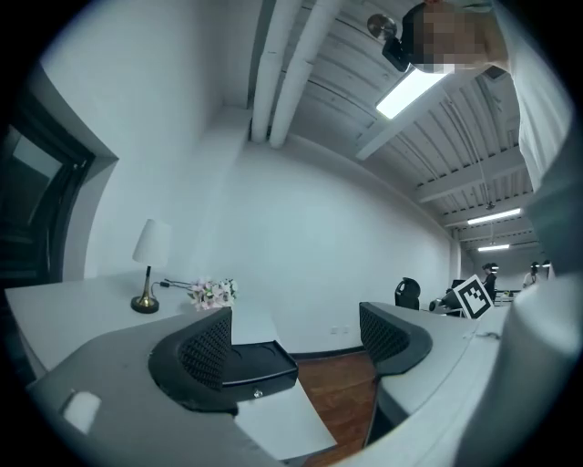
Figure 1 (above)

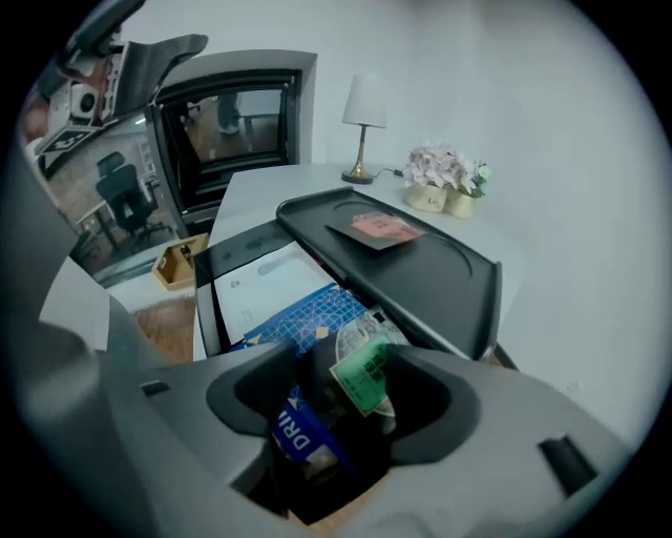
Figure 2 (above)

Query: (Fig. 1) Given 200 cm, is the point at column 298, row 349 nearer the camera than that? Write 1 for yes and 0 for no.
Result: 1
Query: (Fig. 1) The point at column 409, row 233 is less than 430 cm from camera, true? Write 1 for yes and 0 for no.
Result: 1
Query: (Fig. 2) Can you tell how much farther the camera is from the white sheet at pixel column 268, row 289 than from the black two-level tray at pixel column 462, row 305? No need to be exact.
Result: The gap is 6 cm.
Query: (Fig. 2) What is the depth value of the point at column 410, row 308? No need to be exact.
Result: Around 10 cm.
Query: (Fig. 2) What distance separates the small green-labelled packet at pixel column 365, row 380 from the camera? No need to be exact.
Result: That's 9 cm.
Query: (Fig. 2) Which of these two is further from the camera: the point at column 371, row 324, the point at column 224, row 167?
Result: My answer is the point at column 224, row 167.
